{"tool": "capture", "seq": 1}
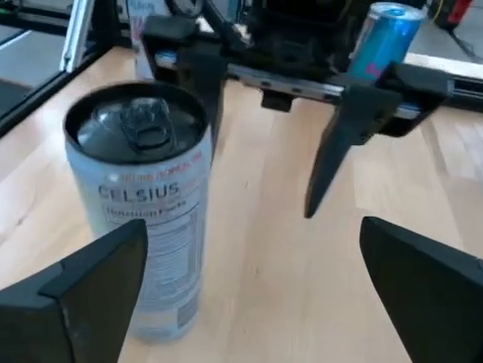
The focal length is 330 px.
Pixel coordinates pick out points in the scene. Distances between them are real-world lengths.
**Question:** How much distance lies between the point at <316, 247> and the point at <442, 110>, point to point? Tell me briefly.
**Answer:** Roughly 33.8 cm in a straight line.

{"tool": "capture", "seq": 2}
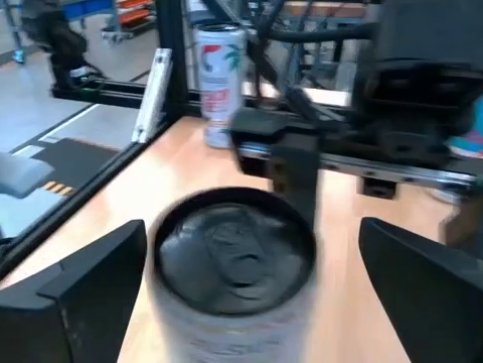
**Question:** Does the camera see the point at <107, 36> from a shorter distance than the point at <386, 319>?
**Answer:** No.

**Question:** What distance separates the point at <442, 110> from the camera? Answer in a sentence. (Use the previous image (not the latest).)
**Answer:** I'd estimate 48.1 cm.

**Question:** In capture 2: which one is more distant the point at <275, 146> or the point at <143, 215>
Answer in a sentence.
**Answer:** The more distant is the point at <143, 215>.

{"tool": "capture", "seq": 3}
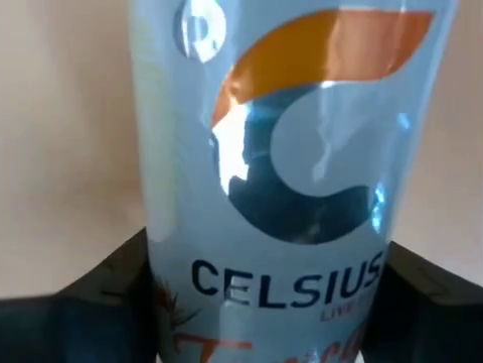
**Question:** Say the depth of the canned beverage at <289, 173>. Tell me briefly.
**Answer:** Approximately 5.3 cm.

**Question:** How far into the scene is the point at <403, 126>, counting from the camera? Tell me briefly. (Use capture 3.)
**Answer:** About 5.6 cm.

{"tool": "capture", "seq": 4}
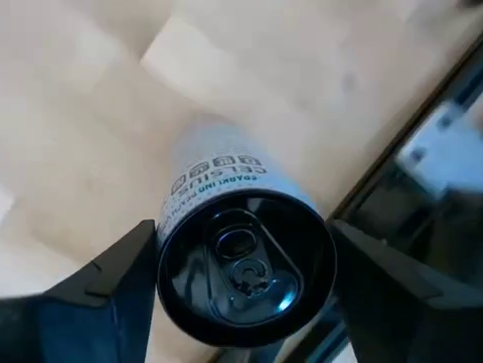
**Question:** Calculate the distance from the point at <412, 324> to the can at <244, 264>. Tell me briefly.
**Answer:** Best guess: 4.0 cm.

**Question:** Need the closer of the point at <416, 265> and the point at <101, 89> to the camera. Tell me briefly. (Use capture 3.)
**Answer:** The point at <416, 265>, by the look of it.

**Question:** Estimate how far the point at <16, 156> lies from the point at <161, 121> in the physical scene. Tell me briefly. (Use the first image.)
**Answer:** Approximately 26.5 cm.

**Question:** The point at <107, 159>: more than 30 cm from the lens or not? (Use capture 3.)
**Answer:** No.

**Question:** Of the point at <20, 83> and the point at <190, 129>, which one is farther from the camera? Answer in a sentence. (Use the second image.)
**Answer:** It would be the point at <20, 83>.

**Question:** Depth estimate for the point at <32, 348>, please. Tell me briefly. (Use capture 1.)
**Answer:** Close to 5.2 cm.

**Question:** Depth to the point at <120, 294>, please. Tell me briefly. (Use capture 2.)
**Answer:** Depth: 8.6 cm.

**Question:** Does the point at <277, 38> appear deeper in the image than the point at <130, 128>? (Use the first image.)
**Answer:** Yes.

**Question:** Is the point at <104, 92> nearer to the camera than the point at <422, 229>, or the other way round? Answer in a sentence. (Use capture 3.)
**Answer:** That's the point at <104, 92>.

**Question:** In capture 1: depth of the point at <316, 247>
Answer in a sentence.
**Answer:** The depth is 27.9 cm.

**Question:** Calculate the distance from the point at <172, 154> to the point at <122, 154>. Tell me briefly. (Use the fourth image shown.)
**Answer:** Roughly 3.8 cm.

